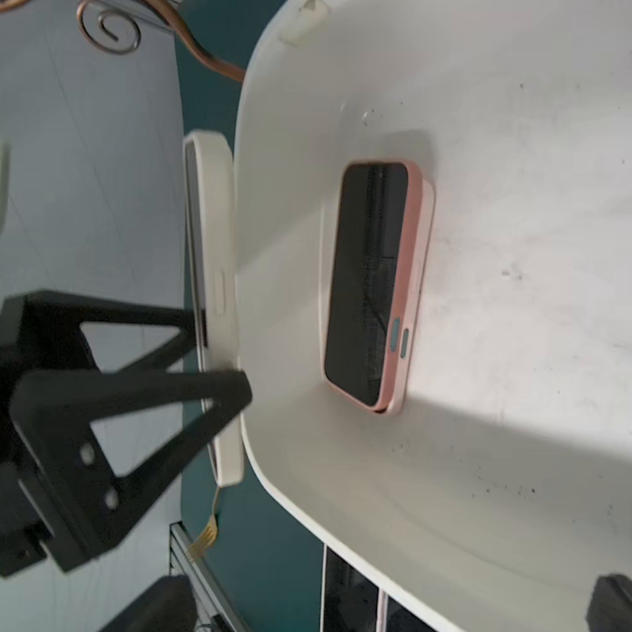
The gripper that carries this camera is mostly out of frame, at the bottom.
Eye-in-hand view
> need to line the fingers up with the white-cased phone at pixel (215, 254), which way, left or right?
Left.
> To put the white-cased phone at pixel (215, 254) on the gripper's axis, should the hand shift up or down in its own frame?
Up.
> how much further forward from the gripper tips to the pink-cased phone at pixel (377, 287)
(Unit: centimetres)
20.2 centimetres.
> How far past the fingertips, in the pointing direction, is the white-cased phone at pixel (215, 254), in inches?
5.0 inches.
